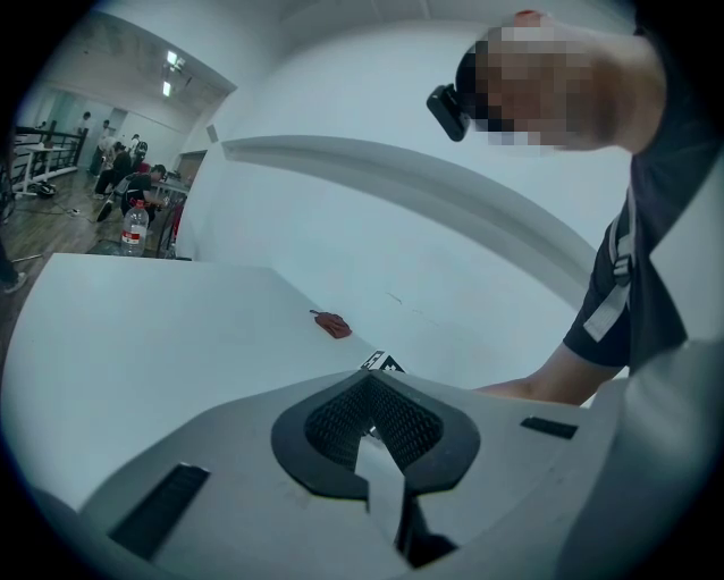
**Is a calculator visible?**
No.

**Is pixel (407,135) more distant from the camera than 80 cm?**
No.

